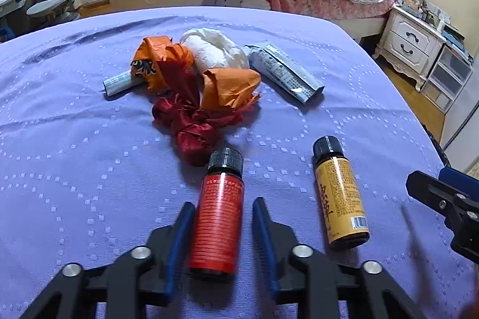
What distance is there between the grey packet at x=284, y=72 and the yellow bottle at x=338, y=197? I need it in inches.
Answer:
~4.8 inches.
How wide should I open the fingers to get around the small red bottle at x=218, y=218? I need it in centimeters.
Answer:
~2.2 centimeters.
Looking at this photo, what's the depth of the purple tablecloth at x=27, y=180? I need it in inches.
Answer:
~5.0 inches.
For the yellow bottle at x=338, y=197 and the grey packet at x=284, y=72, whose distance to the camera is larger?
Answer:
The grey packet.
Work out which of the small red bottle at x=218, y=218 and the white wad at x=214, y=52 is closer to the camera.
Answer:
The small red bottle.
